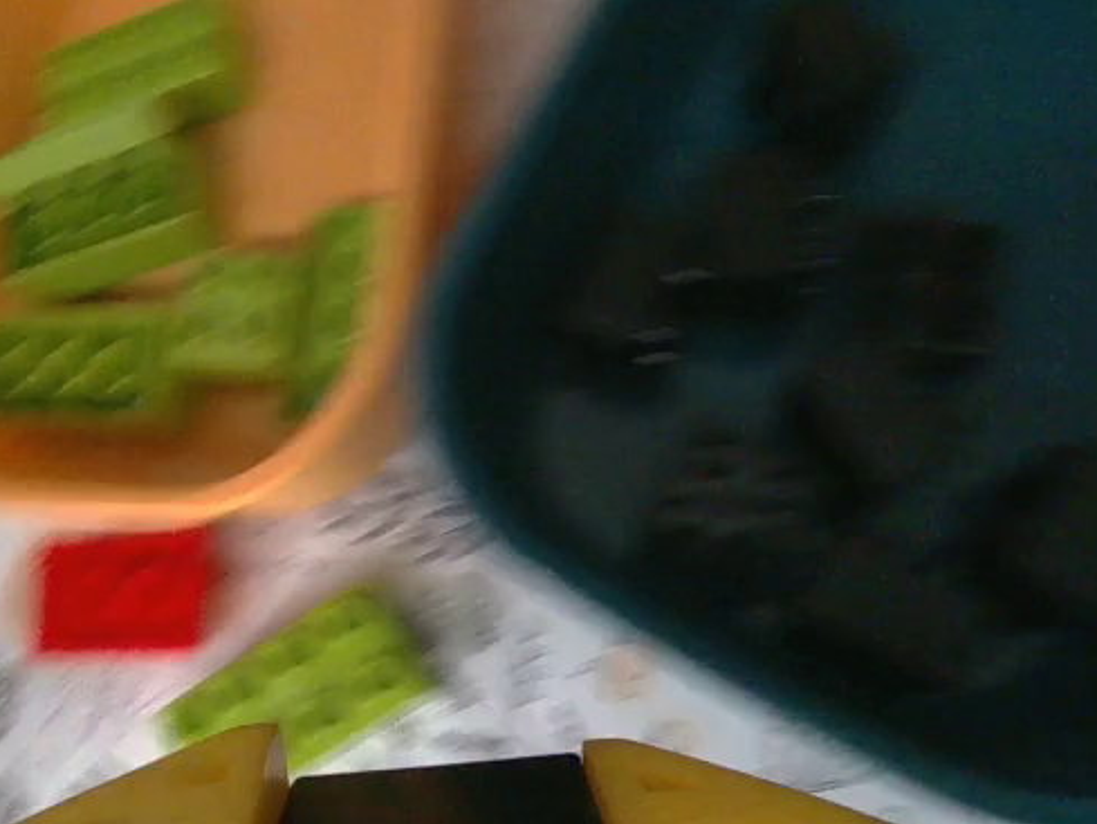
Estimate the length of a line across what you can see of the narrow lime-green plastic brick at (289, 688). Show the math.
Physical span ≈ 3.1 cm
Endpoints: (262, 645), (331, 753)
Apparent span = √((331 − 262)² + (753 − 645)²) = 128 px
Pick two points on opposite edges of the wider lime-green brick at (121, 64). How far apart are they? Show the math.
Physical span ≈ 6.7 cm
Endpoints: (42, 73), (245, 52)
Apparent span = √((245 − 42)² + (73 − 52)²) = 204 px
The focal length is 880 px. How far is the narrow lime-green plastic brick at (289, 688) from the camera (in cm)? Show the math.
Distance from the camera = focal length × physical span ÷ apparent span = 880 × 3.1 ÷ 128 = 21.3 cm
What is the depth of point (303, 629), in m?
0.215
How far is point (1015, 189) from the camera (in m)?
0.215
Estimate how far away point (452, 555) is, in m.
0.231
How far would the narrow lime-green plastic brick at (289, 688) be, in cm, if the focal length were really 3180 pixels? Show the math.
Distance from the camera = focal length × physical span ÷ apparent span = 3180 × 3.1 ÷ 128 = 77.0 cm
